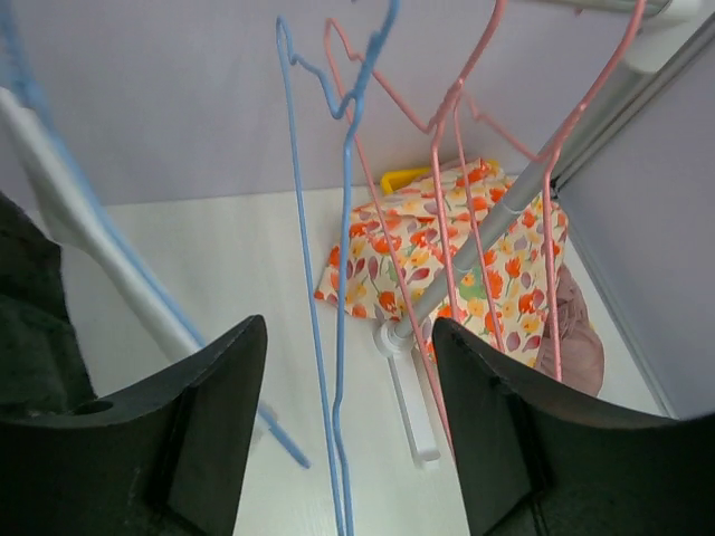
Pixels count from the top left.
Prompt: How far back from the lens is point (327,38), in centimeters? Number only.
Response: 49.7

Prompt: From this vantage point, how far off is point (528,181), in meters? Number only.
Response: 0.324

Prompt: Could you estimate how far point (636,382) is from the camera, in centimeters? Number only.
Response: 74.3

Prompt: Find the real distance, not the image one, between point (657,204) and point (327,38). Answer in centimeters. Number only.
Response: 64.7

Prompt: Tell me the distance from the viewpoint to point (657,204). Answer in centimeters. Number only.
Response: 76.8

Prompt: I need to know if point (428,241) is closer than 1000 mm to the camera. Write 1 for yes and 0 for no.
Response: 1

